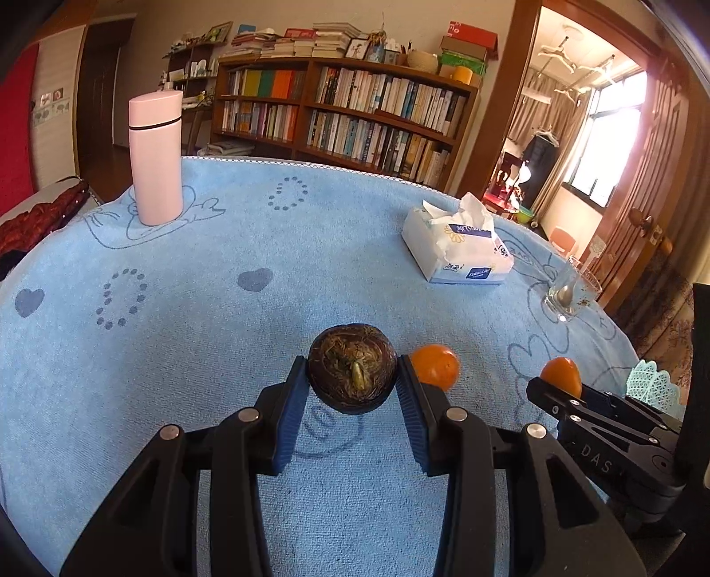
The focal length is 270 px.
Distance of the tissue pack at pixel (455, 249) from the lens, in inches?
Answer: It's about 11 inches away.
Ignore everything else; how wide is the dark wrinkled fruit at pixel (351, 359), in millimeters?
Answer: About 36 millimeters across.
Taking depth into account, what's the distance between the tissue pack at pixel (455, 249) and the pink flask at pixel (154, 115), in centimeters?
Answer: Roughly 35 centimeters in a straight line.
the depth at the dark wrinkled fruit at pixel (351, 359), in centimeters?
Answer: It's about 11 centimeters away.
